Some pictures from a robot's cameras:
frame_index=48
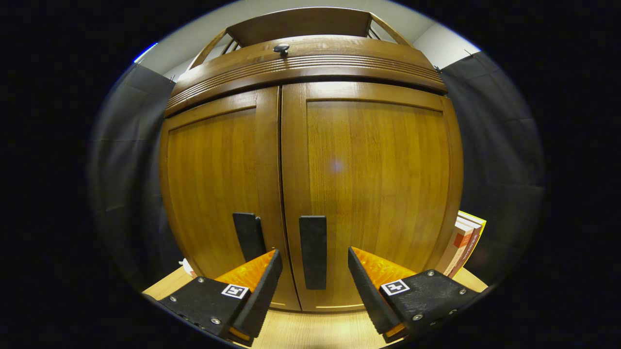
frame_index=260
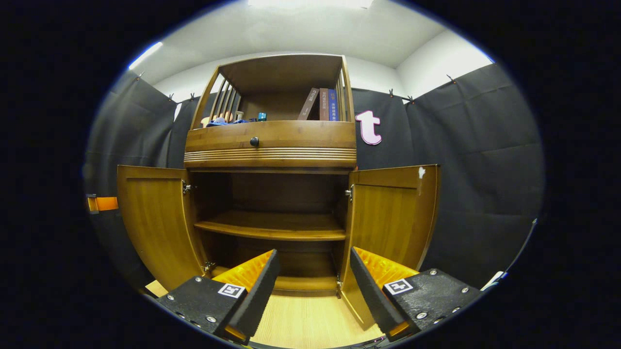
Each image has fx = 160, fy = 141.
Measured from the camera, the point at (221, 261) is 61 cm away.
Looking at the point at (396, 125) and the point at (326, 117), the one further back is the point at (396, 125).
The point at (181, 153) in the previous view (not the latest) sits 21 cm from the camera.
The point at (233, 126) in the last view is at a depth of 43 cm.
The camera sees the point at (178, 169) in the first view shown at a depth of 22 cm.
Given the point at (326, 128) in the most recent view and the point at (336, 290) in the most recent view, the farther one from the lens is the point at (336, 290) in the most recent view.
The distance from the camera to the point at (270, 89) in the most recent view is 81 cm.
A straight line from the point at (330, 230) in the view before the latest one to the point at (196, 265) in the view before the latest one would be 38 cm long.
